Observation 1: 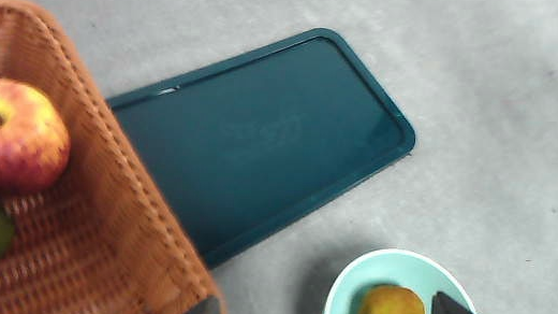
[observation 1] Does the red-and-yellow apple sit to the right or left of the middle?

left

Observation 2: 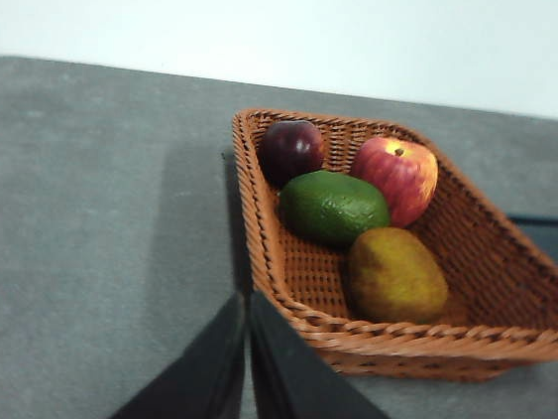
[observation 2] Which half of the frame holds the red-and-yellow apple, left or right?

right

